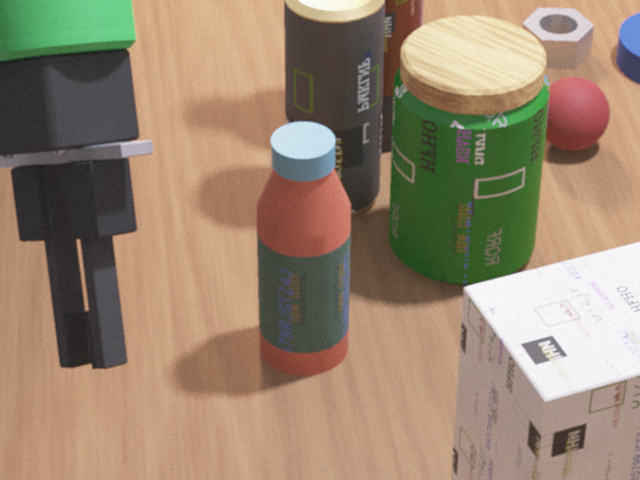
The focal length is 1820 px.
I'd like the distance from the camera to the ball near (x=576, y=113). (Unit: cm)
104.0 centimetres.
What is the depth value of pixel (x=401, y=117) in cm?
92.6 centimetres.
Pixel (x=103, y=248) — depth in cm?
78.7 centimetres.
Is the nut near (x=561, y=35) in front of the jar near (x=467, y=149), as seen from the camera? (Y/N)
N.
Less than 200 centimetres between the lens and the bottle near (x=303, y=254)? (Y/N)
Y.
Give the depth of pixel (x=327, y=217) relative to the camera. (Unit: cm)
86.1 centimetres.
